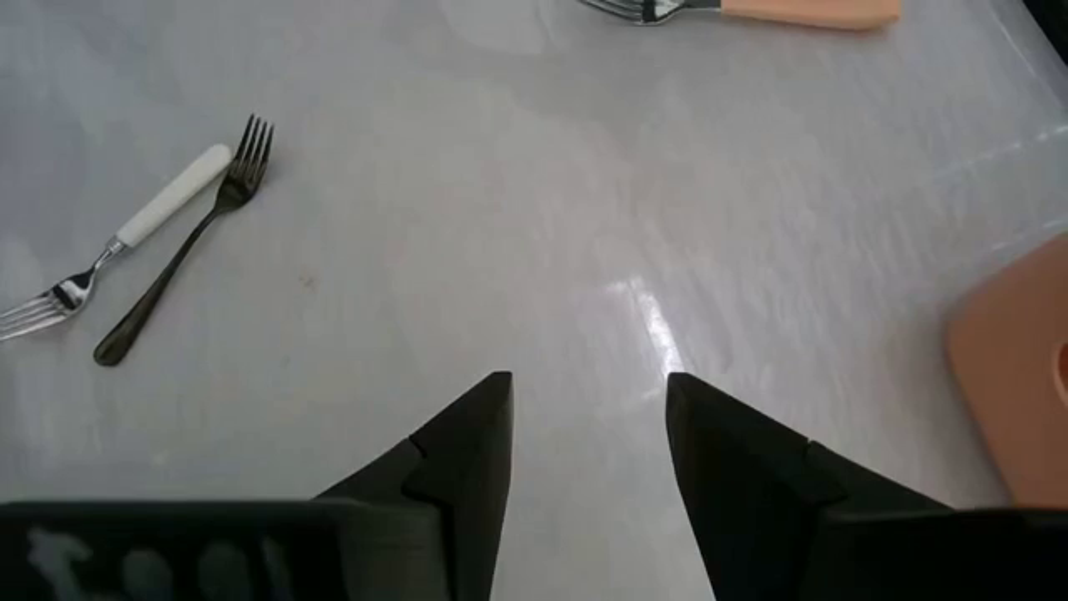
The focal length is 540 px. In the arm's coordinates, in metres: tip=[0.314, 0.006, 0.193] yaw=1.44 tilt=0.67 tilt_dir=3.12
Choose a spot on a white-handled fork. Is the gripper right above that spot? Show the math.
White-handled fork: pixel (136, 234)
Spot straight below the gripper: (586, 445)
Error right in the image: about -0.277 m
Error up in the image: about 0.126 m
Image right, in the arm's axes = (cos(yaw), sin(yaw)) = (cos(1.44), sin(1.44)) = (0.130, 0.991)
Image up, in the arm's axes = (-sin(yaw), cos(yaw)) = (-0.991, 0.130)
Move = error right * image right + error up * image up = -0.277 * (0.130, 0.991) + 0.126 * (-0.991, 0.130) = (-0.161, -0.258) m
Target = tip + move = (0.314, 0.006) + (-0.161, -0.258) = (0.153, -0.252) m
Distance to move = sqrt((-0.161)^2 + (-0.258)^2) = 0.304 m
Lined up (within 0.02 m)? 0.304 >= 0.02, so no
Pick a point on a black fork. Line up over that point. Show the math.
Black fork: pixel (184, 251)
Spot straight below the gripper: (586, 445)
Error right in the image: about -0.246 m
Error up in the image: about 0.117 m
Image right, in the arm's axes = (cos(yaw), sin(yaw)) = (cos(1.44), sin(1.44)) = (0.130, 0.991)
Image up, in the arm's axes = (-sin(yaw), cos(yaw)) = (-0.991, 0.130)
Move = error right * image right + error up * image up = -0.246 * (0.130, 0.991) + 0.117 * (-0.991, 0.130) = (-0.148, -0.229) m
Target = tip + move = (0.314, 0.006) + (-0.148, -0.229) = (0.166, -0.223) m
Distance to move = sqrt((-0.148)^2 + (-0.229)^2) = 0.273 m
Lined up already (within 0.02 m)? 0.273 >= 0.02, so no
